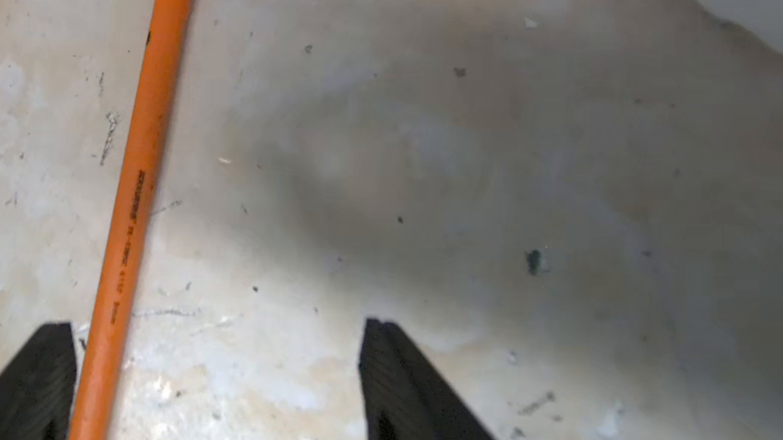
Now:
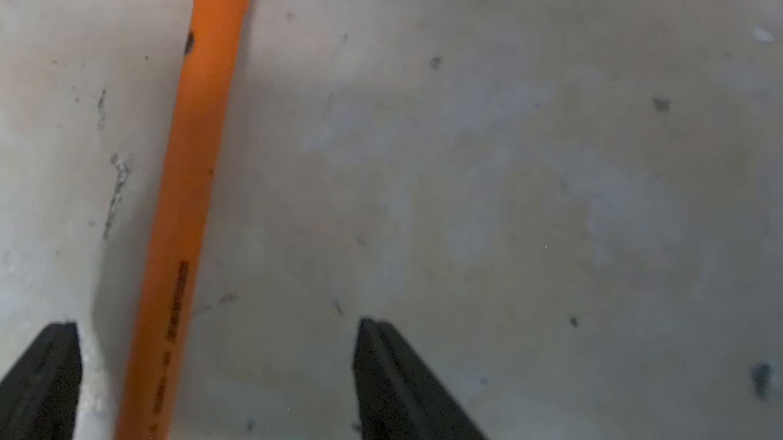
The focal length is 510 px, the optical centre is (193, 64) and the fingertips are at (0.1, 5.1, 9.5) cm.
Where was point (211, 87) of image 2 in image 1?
[161, 67]
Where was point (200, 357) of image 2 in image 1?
[157, 241]
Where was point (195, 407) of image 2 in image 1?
[154, 274]
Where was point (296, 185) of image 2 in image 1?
[219, 130]
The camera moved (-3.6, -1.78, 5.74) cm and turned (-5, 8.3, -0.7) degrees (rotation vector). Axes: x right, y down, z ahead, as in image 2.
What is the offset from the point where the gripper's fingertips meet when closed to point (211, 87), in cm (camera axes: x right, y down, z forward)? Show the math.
In image 1: (161, 67)
Lens distortion: small
With the camera's turn undone = (161, 67) rotated by (5, -8.3, 0.7) degrees = (86, 21)
Disparity in x = 86 - 211 = -125 px
Pixels from centre = 86 - 193 = -107 px
Depth = (focal length · move right - pixels from centre · move ahead) / disparity = (510 · (-3.6) - (-107) · 5.74) / (-125) = (-1836 - (-614.18)) / (-125) = -1221.82 / (-125) = 9.8 cm
Right of the camera = (x - centre x) · depth / focal length = (211 - 193) · 9.8 / 510 = 0.3 cm
Down from the camera = (y - centre y) · depth / focal length = (87 - 64) · 9.8 / 510 = 0.4 cm
From the fingertips = (right, down, depth) - fingertips = (0.3, 0.4, 9.8) - (0.1, 5.1, 9.5) = (0.2, -4.7, 0.3) cm
Between the fingers? no
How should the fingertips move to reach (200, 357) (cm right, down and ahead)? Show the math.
In image 1: (157, 241)
Lens distortion: small
With the camera's turn undone = (157, 241) rotated by (5, -8.3, 0.7) degrees = (81, 195)
Disparity in y = 195 - 357 = -162 px
Pixels from centre = 195 - 64 = 131 px
Depth = (focal length · move down - pixels from centre · move ahead) / disparity = (510 · (-1.78) - 131 · 5.74) / (-162) = (-907.8 - 751.94) / (-162) = -1659.74 / (-162) = 10.2 cm
Right of the camera ≈ 0.1 cm
Down from the camera ≈ 5.5 cm
From the fingertips = (right, down, depth) - fingertips = (0.1, 5.5, 10.2) - (0.1, 5.1, 9.5) = (0.0, 0.4, 0.7) cm
Between the fingers? yes
